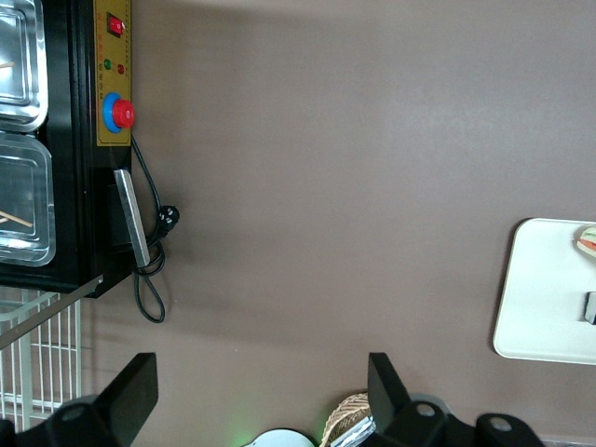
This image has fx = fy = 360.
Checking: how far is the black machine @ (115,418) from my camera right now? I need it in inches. It's about 4.1 inches away.
